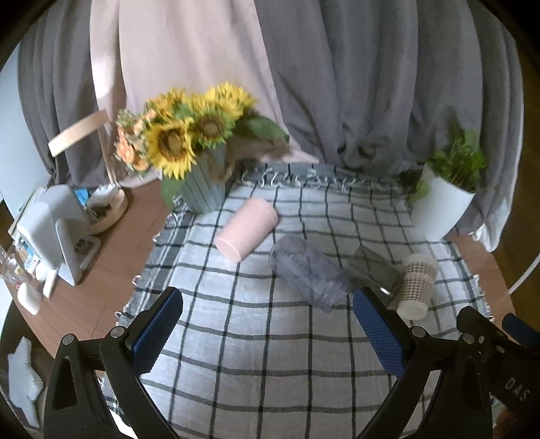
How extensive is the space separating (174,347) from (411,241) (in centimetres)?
49.6

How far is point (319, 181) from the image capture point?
1.672ft

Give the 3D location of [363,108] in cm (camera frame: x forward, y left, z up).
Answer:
(38.2, -22.0, 27.7)

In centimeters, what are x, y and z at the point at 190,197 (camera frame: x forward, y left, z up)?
(41.8, 16.4, 6.9)

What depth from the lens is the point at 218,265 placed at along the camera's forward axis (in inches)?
13.89

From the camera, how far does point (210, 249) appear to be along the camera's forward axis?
14.85 inches

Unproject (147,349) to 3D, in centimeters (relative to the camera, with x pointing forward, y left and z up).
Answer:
(6.3, 4.9, -4.9)

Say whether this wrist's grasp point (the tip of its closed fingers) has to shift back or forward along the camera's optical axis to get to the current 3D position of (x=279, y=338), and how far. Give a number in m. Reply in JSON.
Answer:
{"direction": "forward", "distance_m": 0.130}

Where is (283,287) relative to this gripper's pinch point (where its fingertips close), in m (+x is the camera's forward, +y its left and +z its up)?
(0.187, -0.025, -0.056)

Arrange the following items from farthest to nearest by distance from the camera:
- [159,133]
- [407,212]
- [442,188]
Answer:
[407,212] → [442,188] → [159,133]

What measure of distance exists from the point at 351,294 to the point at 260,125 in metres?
0.367

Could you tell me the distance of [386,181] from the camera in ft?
1.610

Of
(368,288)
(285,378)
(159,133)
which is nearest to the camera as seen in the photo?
(368,288)

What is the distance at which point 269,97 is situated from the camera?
437 mm

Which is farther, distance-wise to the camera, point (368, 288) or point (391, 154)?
point (391, 154)

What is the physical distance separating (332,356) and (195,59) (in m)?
0.627

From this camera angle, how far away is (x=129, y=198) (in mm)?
534

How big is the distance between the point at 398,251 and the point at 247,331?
32.7 cm

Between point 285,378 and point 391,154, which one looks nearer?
point 285,378

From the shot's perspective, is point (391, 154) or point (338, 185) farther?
point (338, 185)

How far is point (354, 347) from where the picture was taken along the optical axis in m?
0.240

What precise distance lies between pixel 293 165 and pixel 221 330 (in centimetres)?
43.1

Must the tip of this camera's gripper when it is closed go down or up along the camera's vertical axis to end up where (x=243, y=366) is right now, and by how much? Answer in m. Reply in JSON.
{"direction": "down", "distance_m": 0.147}

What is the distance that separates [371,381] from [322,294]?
0.151m

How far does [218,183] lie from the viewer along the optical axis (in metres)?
0.416

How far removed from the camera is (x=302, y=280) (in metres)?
0.272

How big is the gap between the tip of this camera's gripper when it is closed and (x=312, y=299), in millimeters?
172
